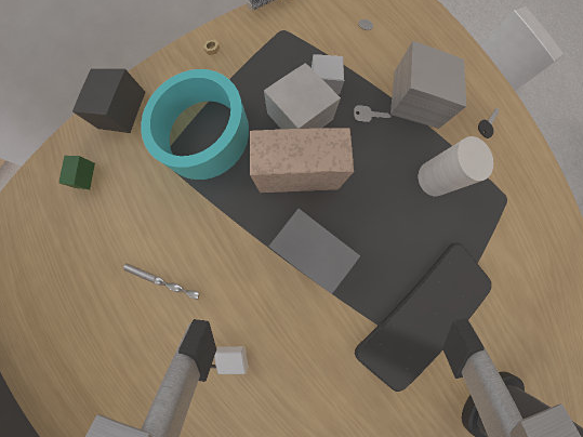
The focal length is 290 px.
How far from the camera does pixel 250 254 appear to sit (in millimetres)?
269

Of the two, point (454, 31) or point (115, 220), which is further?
point (454, 31)

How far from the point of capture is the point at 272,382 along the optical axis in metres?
0.26

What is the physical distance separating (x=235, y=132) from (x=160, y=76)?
0.495 feet

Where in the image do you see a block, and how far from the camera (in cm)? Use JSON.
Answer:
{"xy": [314, 251], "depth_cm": 23.5}

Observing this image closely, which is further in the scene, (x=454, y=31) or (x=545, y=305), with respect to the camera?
(x=454, y=31)

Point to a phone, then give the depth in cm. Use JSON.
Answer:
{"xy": [424, 319], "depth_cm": 25.6}

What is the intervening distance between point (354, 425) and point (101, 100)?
0.42 meters

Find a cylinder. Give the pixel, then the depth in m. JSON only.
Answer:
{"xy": [456, 167], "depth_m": 0.203}

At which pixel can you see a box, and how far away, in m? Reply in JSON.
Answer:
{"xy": [301, 159], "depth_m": 0.202}

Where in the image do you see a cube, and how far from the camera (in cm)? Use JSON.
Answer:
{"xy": [301, 101], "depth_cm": 23.3}

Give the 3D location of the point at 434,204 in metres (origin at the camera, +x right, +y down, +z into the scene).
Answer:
(0.146, -0.013, 0.274)

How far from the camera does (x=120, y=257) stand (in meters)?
0.27

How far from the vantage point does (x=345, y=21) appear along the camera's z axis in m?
0.29

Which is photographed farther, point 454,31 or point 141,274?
point 454,31

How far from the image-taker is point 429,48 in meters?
0.23

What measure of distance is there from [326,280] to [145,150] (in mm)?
224

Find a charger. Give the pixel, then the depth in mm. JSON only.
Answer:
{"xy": [230, 360], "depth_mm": 242}

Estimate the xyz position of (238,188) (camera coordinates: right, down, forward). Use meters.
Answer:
(-0.051, -0.028, 0.274)

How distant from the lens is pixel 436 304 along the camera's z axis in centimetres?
25.7

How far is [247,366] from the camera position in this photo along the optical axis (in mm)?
254

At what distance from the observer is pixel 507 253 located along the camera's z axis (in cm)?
27.0

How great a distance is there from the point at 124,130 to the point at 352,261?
0.27 m
